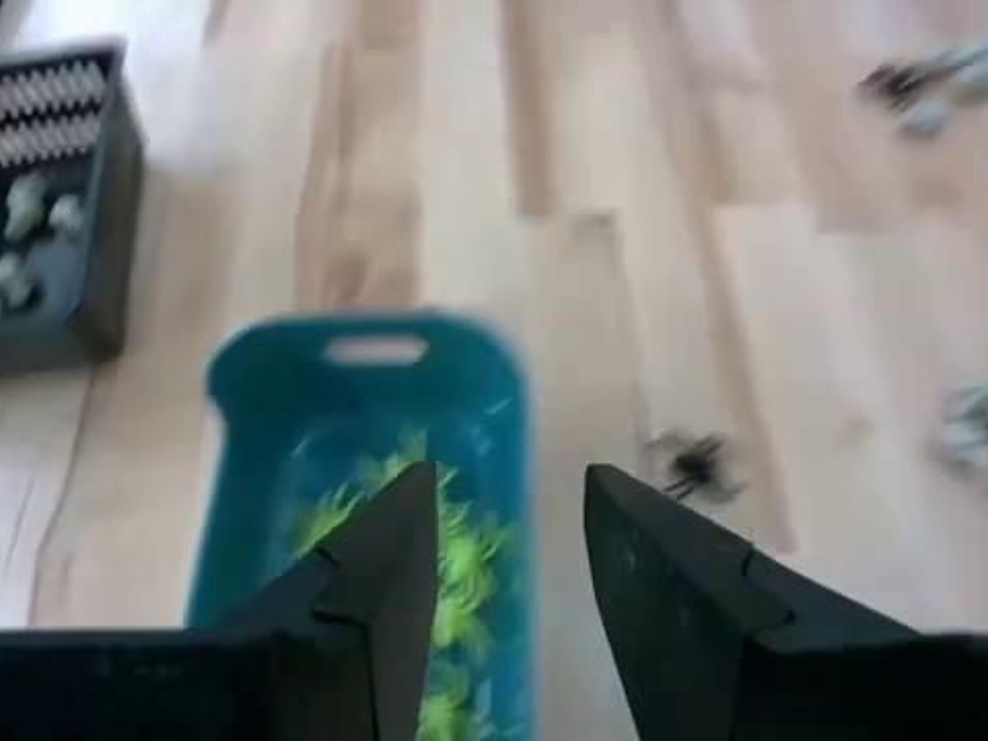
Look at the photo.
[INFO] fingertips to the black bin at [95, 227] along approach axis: 17.1 cm
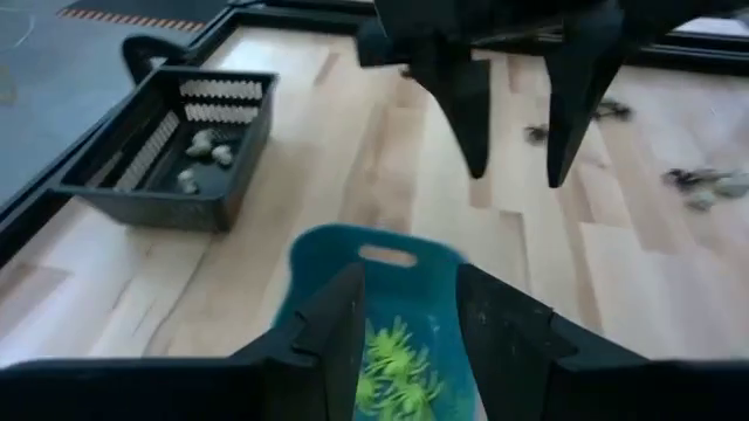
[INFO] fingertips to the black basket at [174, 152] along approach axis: 23.5 cm
